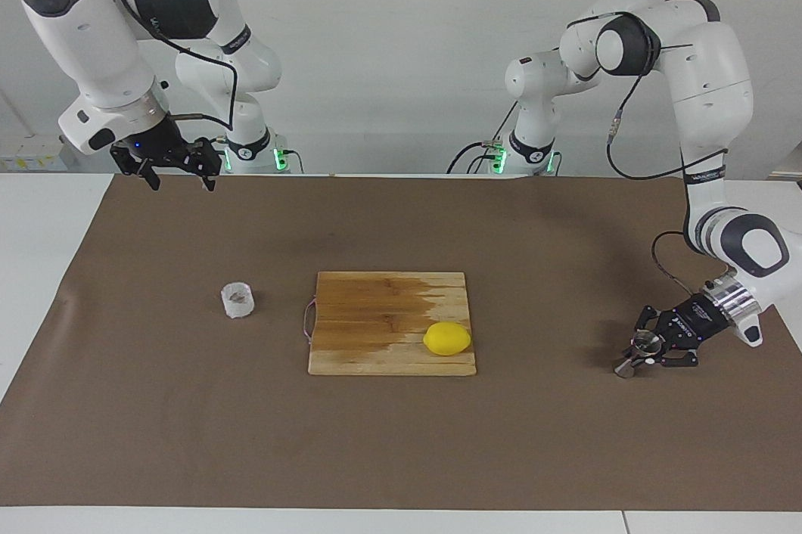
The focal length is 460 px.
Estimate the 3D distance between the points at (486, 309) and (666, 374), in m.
0.370
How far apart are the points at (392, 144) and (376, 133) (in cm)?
8.4
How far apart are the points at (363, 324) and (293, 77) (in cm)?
114.2
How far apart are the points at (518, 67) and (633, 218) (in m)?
0.471
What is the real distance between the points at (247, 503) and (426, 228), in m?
0.692
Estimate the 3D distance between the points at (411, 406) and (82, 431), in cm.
60.2
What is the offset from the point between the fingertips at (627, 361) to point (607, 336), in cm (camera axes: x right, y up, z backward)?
-0.3, 3.5, -7.2
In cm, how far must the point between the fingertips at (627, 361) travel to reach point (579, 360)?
8.5
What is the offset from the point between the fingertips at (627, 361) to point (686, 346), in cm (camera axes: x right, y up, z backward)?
8.0, 3.9, 5.2
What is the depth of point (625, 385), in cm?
90.9
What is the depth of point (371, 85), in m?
1.744
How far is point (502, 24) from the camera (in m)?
1.559
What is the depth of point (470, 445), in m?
0.838
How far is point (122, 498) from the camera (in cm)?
78.0
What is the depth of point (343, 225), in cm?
114.1
